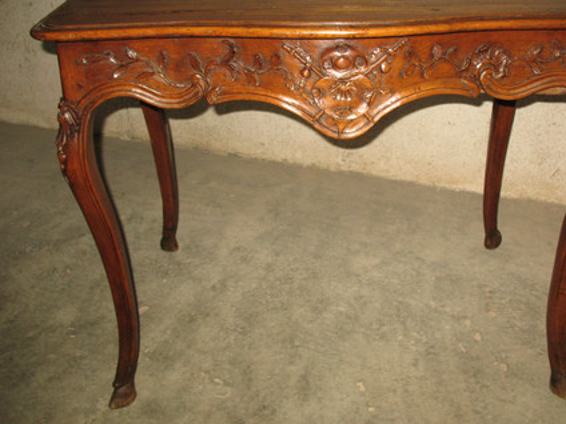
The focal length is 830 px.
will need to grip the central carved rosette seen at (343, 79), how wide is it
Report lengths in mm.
135 mm.

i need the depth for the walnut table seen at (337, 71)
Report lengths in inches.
47.6 in.

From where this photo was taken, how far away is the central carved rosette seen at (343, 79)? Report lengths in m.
1.213 m.

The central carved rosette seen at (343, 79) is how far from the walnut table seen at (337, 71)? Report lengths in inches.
0.6 in.

